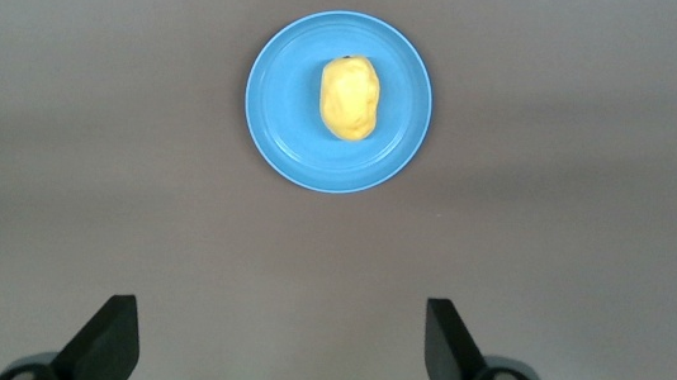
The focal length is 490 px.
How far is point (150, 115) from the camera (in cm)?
54.8
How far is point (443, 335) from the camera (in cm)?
12.6
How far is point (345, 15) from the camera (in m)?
0.508
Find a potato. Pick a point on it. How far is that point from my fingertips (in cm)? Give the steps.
Where the fingertips would meet: pixel (286, 309), depth: about 16.4 cm
Potato: pixel (349, 99), depth: about 48.6 cm
Ahead = object depth - fingertip depth = 48.6 - 16.4 = 32.2 cm
Right of the fingertips: about 4.1 cm
Down from the fingertips: about -9.1 cm
Total distance = sqrt(ahead^2 + right^2 + down^2) = sqrt(32.2^2 + 4.1^2 + (-9.1)^2) = 33.7 cm
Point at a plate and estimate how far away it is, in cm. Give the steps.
Pixel: (284, 99)
Edge pixels: (245, 101), (432, 101)
Size in the image = 432 - 245 = 187 px
Physical size: about 20.0 cm
Distance = focal length * physical size / size in the image = 490 * 20.0 / 187 = 52.4 cm
